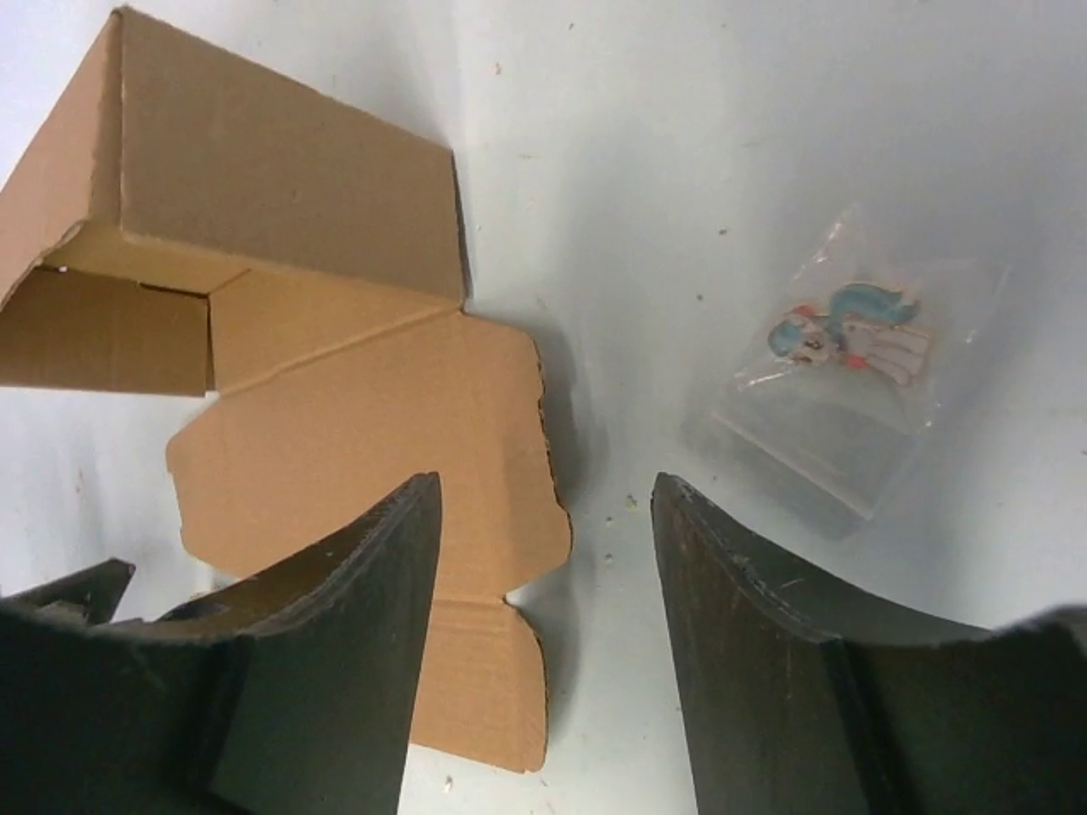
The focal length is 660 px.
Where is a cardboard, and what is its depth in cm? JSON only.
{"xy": [216, 228], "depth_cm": 14.7}
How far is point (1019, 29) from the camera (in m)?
0.12
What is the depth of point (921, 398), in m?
0.13
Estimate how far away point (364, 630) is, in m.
0.09
